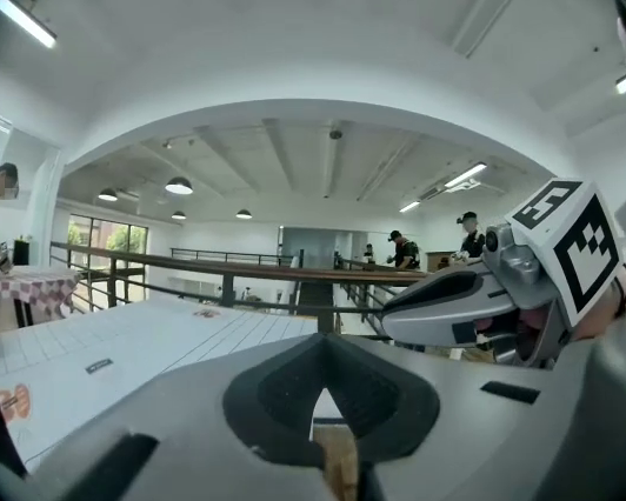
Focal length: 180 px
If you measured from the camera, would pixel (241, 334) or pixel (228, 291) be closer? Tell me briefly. In the comparison between pixel (241, 334) and pixel (228, 291), the closer to the camera is pixel (241, 334).
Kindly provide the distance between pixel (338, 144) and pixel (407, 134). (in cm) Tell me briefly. Pixel (407, 134) lies at a distance from pixel (338, 144) of about 139 cm.
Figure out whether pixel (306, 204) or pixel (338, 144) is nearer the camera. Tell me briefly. Comparing how far pixel (338, 144) and pixel (306, 204) are from the camera, the nearer is pixel (338, 144).
